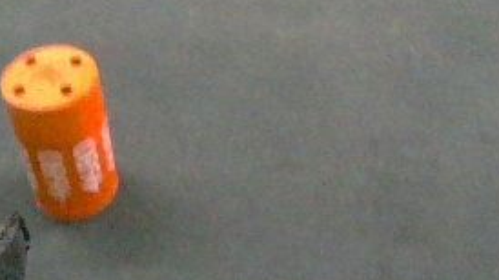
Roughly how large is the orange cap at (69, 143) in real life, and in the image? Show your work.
Physical span ≈ 9.2 cm
Edges: (38, 47), (93, 215)
Span in the image = sqrt((93 - 38)^2 + (215 - 47)^2) = 177 px
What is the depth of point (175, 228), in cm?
37.4
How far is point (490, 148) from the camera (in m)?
0.419
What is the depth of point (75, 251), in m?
0.363
